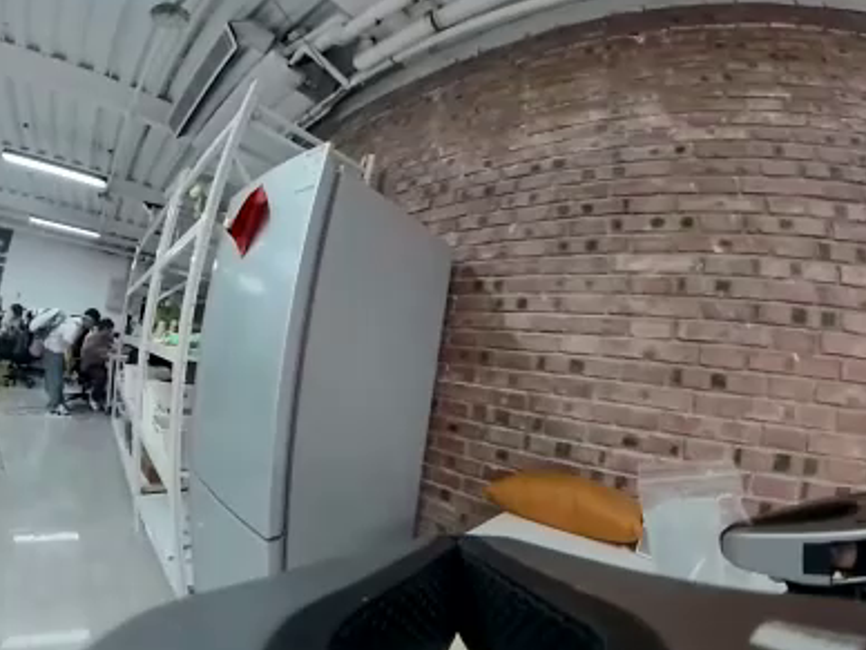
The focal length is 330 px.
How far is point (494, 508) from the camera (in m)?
0.98
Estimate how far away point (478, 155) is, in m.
1.14
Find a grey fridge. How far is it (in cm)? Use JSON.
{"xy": [322, 322], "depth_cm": 66.7}
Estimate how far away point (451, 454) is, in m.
1.07
